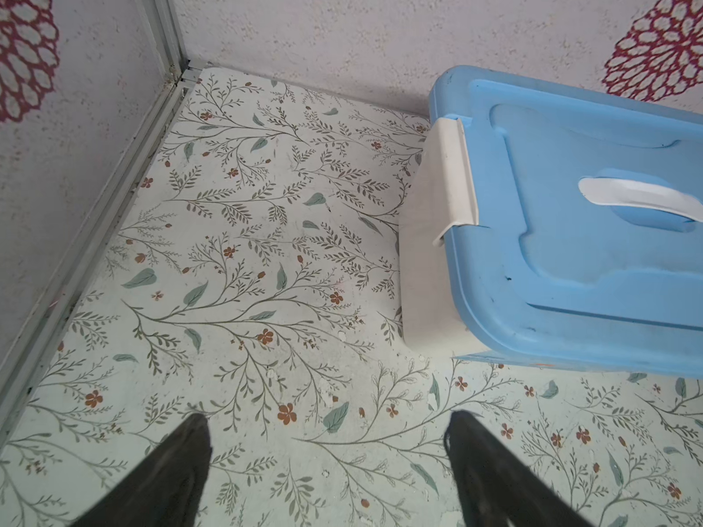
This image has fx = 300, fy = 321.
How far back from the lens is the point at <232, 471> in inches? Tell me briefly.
Estimated at 2.9 in.
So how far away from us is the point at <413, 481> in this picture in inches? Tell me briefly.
Around 11.5 in.
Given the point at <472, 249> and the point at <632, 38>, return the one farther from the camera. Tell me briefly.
The point at <632, 38>.
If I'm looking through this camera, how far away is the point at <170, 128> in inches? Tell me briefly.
Approximately 16.4 in.
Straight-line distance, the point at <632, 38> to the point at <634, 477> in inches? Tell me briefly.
roughly 20.8 in
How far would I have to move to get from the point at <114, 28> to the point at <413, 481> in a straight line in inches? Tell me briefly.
About 24.5 in apart.
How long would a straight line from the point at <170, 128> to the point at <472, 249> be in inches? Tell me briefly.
Close to 17.6 in.
